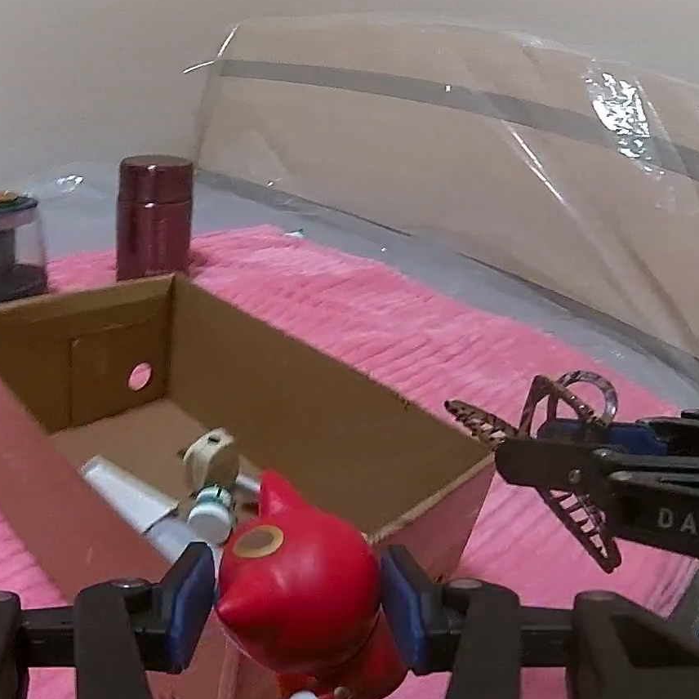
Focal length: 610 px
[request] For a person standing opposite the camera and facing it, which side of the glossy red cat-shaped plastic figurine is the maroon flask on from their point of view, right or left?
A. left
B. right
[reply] B. right
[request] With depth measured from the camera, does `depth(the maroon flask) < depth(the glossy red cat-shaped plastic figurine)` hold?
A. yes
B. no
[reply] B. no
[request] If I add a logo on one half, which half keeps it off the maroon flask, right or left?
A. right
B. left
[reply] A. right
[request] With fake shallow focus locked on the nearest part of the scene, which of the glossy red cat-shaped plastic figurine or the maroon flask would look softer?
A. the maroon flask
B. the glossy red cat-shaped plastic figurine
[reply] A. the maroon flask
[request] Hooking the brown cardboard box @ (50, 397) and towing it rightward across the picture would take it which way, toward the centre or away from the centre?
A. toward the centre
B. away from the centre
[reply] A. toward the centre
